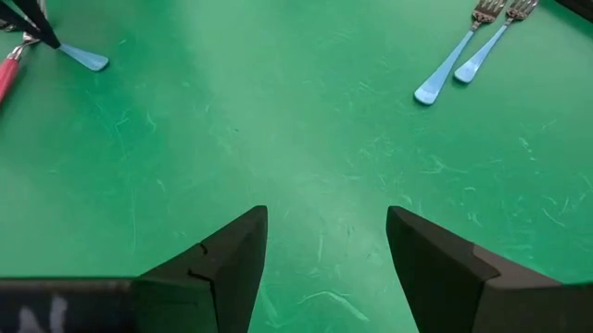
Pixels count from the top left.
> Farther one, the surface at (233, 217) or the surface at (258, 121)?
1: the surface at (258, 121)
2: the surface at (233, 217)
1
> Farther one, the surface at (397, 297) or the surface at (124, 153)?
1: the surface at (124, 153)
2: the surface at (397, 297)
1
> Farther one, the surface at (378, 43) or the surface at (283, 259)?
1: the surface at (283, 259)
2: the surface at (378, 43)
2
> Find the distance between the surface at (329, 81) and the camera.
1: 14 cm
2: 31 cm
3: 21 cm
2
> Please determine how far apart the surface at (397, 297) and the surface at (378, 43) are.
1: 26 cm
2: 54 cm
1
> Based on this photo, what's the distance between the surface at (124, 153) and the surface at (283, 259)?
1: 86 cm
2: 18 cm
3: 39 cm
2
